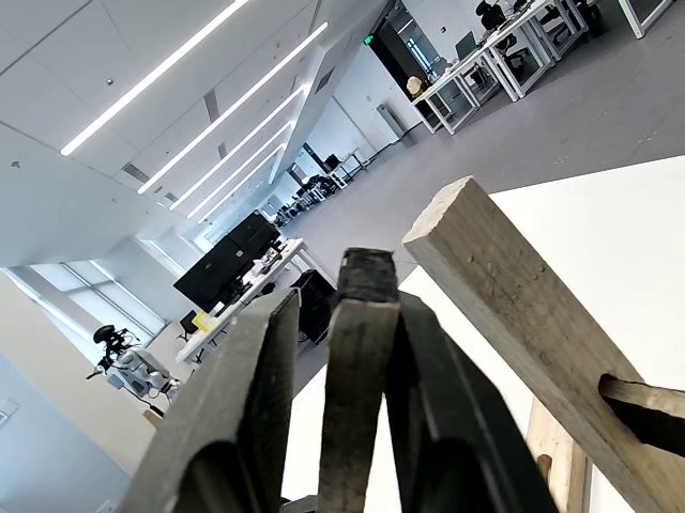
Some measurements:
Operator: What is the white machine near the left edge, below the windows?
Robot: It looks like a white robotic arm with dark parts on it.
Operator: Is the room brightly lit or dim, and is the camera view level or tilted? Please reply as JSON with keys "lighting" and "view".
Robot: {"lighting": "bright", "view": "tilted"}
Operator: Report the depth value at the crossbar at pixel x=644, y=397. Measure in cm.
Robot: 9.6
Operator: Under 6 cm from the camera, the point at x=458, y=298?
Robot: no
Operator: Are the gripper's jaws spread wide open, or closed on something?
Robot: The jaws are closed on a piece of wood.
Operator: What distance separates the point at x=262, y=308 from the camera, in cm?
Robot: 8.1
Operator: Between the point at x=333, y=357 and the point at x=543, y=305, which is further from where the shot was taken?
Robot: point at x=543, y=305
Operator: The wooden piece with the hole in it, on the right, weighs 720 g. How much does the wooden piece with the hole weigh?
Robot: It weighs 720 g.
